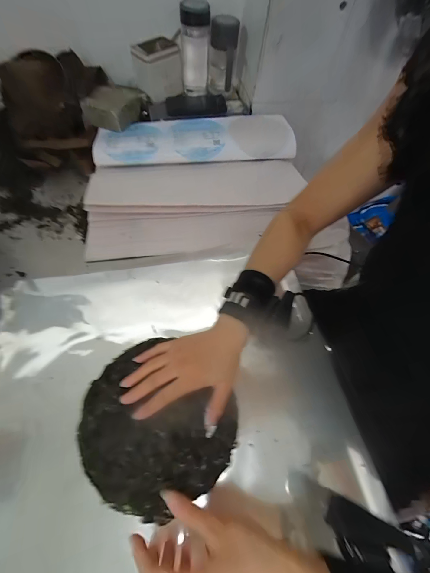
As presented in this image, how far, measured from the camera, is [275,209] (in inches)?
21.03

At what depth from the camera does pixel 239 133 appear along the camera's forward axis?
618 mm

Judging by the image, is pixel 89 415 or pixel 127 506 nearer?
pixel 127 506

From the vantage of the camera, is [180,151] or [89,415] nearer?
[89,415]

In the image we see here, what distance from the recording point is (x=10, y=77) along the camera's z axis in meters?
0.54

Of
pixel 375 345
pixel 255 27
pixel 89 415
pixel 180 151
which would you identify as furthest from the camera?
pixel 255 27

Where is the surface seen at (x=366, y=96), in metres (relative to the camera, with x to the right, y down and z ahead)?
(0.450, -0.563, 0.709)

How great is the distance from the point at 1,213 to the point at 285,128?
699mm

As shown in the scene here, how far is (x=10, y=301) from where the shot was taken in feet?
1.32

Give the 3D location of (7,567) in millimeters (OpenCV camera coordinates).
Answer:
(-231, 313, 266)

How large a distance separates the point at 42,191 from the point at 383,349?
0.76m

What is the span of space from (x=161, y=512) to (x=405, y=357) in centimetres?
37.3

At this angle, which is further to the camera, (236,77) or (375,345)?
(236,77)

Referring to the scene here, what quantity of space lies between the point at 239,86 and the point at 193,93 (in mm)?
149

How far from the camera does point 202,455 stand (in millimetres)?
291

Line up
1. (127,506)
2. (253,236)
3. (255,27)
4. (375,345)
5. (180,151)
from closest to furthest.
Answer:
(127,506) → (375,345) → (253,236) → (180,151) → (255,27)

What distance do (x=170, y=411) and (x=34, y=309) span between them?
0.28 meters

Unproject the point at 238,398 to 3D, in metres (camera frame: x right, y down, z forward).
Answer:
(0.033, 0.156, 0.335)

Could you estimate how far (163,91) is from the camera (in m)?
0.77

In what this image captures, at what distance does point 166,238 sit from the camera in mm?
506

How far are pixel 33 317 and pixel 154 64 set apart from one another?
2.279 feet

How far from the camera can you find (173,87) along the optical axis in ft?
2.55

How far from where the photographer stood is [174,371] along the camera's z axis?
1.061 feet
